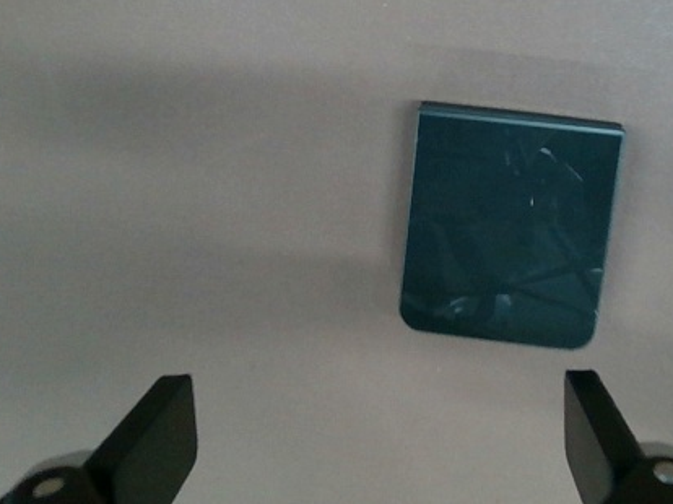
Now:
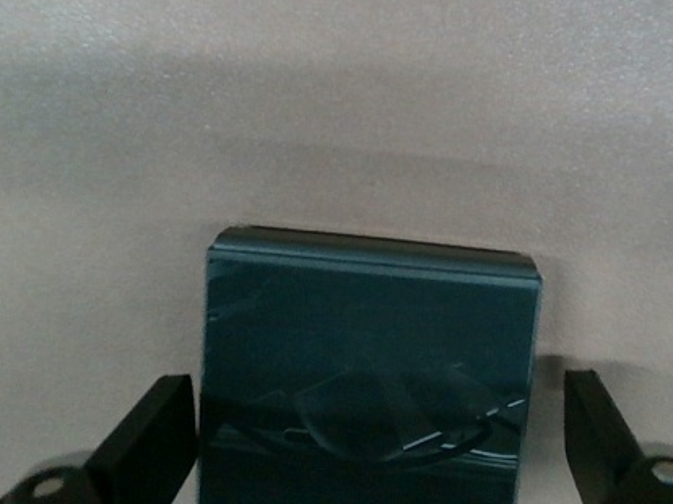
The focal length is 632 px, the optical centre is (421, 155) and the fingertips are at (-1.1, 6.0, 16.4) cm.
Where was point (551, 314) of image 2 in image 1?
[629, 160]
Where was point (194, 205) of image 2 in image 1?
[396, 89]
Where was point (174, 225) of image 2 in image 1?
[383, 102]
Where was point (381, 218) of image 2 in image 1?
[518, 98]
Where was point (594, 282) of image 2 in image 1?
[657, 140]
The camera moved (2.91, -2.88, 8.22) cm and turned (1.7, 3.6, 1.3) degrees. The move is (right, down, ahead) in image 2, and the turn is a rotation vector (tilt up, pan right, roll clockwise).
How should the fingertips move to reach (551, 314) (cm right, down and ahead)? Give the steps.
In image 1: (629, 160)
Lens distortion: small
With the camera's turn undone = (629, 160) rotated by (-1.7, -3.6, -1.3) degrees = (586, 174)
Shift in y = 174 - 314 = -140 px
Pixels from centre = 174 - 155 = 19 px
Depth = (focal length * move down - pixels from centre * move ahead) / shift = (632 * (-2.88) - 19 * 8.22) / (-140) = (-1820.16 - 156.18) / (-140) = -1976.34 / (-140) = 14.1 cm
Right of the camera = (x - centre x) * depth / focal length = (551 - 421) * 14.1 / 632 = 2.9 cm
Down from the camera = (y - centre y) * depth / focal length = (314 - 155) * 14.1 / 632 = 3.5 cm
Offset = (right, down, depth) - fingertips = (2.9, 3.5, 14.1) - (-1.1, 6.0, 16.4) = (4.0, -2.5, -2.3) cm
If I closed now, would that point be between the fingertips? no
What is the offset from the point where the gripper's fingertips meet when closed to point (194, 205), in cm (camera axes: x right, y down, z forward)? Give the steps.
In image 1: (396, 89)
Lens distortion: small
With the camera's turn undone = (396, 89) rotated by (-1.7, -3.6, -1.3) degrees = (355, 109)
Shift in x = 355 - 194 = 161 px
Pixels from centre = 355 - 421 = -66 px
Depth = (focal length * move right - pixels from centre * move ahead) / shift = (632 * 2.91 - (-66) * 8.22) / 161 = (1839.12 - (-542.52)) / 161 = 2381.64 / 161 = 14.8 cm
Right of the camera = (x - centre x) * depth / focal length = (194 - 421) * 14.8 / 632 = -5.3 cm
Down from the camera = (y - centre y) * depth / focal length = (205 - 155) * 14.8 / 632 = 1.2 cm
Offset = (right, down, depth) - fingertips = (-5.3, 1.2, 14.8) - (-1.1, 6.0, 16.4) = (-4.2, -4.8, -1.6) cm
If I closed now, would that point be between the fingertips? no
